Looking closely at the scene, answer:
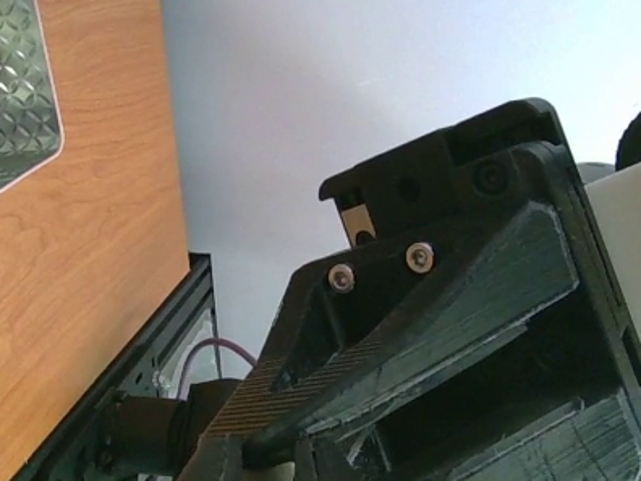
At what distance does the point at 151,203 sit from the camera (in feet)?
2.053

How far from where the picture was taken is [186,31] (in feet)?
2.318

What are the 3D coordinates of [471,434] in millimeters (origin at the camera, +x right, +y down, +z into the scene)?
(27, 35, 117)

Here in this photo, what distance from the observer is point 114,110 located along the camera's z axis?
0.542 metres

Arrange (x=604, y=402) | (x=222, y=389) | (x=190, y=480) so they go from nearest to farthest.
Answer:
(x=190, y=480)
(x=604, y=402)
(x=222, y=389)

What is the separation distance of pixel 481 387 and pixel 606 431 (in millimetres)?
26

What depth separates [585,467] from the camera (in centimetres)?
12.3

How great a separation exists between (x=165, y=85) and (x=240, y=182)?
152mm

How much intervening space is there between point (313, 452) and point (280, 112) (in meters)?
0.666

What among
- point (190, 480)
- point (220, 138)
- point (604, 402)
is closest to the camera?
point (190, 480)

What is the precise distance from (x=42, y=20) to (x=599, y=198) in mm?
413

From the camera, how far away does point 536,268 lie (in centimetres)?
12.2

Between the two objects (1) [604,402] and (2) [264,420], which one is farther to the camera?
(1) [604,402]

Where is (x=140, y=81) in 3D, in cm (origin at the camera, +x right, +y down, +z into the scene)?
(-17.4, -15.3, 59.7)

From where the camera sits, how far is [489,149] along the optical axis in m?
0.150

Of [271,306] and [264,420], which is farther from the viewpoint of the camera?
[271,306]

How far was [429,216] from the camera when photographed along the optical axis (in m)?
0.154

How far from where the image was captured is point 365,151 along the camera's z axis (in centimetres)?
73.0

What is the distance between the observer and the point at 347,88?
710mm

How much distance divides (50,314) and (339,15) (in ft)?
1.442

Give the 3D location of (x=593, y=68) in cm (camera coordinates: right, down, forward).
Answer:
(27.8, -17.6, 67.5)

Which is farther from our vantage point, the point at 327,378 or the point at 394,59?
the point at 394,59

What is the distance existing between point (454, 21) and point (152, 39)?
1.023 ft
